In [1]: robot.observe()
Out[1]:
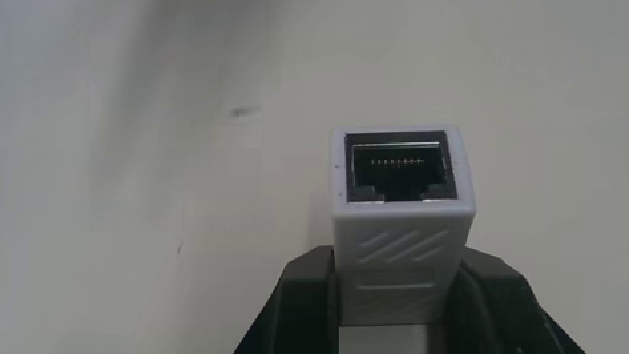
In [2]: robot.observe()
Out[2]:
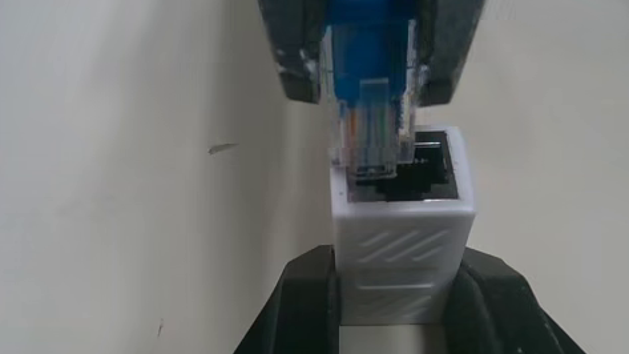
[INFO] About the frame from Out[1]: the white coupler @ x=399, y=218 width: 2 centimetres
